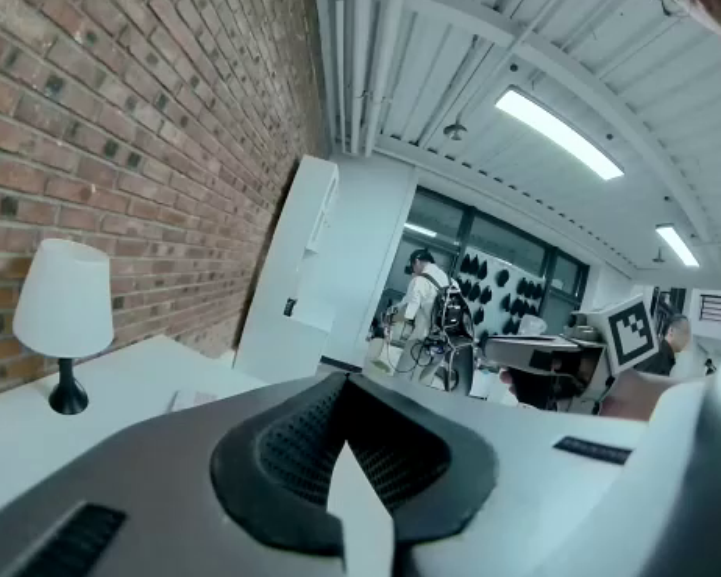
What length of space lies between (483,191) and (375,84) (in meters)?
2.108

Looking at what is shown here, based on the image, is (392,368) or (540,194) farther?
(540,194)

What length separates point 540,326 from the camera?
8.959 ft

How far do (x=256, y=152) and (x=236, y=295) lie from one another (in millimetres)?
910

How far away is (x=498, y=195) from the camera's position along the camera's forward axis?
2805mm

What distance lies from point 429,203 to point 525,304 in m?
2.206

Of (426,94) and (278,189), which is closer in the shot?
(278,189)

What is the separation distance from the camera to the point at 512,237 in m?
3.300

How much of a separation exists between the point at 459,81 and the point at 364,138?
3.692 feet

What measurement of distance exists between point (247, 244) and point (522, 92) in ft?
6.424

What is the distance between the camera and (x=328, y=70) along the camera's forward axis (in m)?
1.329

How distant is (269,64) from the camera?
71.4 cm

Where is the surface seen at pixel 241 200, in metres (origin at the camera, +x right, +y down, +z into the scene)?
(-0.608, -0.441, 1.055)

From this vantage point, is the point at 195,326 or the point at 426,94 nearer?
the point at 195,326

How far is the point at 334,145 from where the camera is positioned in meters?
2.592

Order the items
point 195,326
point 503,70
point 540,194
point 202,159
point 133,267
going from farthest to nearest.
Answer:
point 540,194 > point 503,70 > point 195,326 > point 202,159 > point 133,267

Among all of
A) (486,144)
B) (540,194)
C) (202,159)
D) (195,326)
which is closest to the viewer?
(202,159)

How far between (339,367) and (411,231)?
78.25 inches

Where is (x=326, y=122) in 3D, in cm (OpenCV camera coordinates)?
(-30.5, -157.8, 189.4)

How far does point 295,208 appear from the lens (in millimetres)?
1554

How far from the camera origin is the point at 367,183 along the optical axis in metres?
2.687

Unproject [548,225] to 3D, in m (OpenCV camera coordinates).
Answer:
(2.818, -0.860, 2.942)

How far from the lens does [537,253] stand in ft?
11.075
